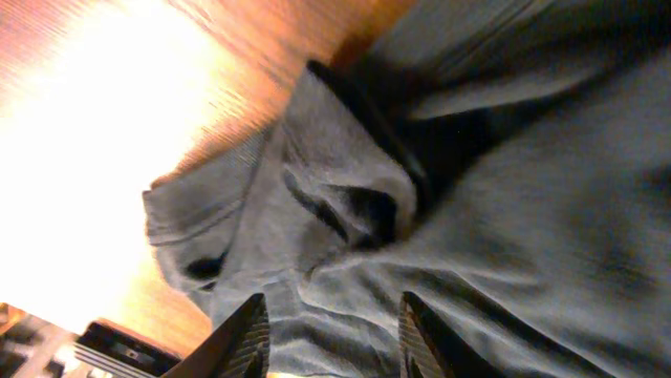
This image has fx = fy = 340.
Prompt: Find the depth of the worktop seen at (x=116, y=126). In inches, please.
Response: 5.7 inches

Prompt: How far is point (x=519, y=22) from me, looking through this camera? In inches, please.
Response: 3.3 inches

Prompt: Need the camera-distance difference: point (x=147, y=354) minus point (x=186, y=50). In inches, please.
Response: 8.1 inches

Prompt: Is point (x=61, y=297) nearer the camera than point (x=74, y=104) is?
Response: No

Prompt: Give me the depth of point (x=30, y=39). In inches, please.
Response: 4.9 inches

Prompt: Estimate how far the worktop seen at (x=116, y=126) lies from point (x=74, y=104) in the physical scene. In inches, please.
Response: 0.7 inches

